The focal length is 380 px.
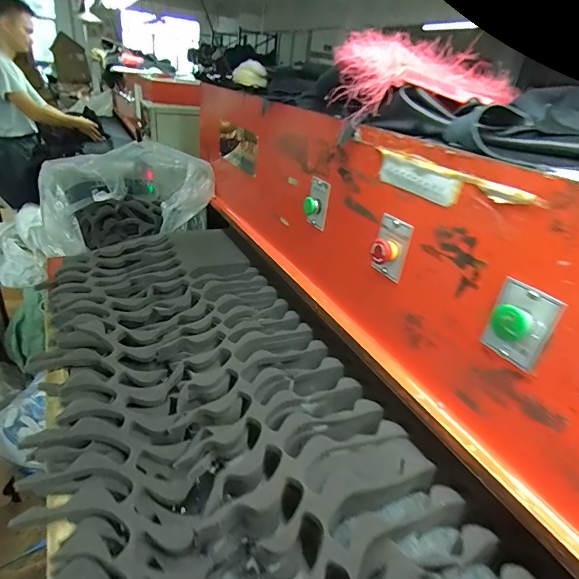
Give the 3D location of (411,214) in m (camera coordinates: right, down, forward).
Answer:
(0.173, -0.106, 0.536)

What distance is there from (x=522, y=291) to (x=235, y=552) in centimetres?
47.5

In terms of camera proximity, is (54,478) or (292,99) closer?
(54,478)

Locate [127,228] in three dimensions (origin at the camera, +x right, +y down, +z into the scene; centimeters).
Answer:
(-49.0, -18.6, 115.4)

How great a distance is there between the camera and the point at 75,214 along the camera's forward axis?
112.7cm

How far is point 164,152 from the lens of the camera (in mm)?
1268

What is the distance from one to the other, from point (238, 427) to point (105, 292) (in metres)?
0.48

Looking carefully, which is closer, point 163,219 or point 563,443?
point 563,443

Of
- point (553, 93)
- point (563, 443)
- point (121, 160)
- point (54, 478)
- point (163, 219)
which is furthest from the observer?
point (121, 160)

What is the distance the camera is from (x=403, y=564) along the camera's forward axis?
16.16 inches

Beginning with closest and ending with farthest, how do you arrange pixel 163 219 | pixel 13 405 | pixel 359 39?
pixel 359 39, pixel 163 219, pixel 13 405

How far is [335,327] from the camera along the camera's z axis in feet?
2.32

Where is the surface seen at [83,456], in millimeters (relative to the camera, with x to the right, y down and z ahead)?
(-272, 221, 503)

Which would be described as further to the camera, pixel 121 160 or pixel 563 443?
pixel 121 160

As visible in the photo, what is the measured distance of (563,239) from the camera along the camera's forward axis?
366mm

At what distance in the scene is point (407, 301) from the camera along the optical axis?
1.859 ft

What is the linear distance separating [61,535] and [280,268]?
62.4cm

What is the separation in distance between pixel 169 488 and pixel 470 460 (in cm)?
38.9

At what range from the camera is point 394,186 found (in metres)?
0.56

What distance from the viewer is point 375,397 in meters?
0.65

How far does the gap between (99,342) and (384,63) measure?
2.183ft

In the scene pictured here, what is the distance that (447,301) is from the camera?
49.5 cm

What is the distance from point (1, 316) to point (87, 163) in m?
1.18
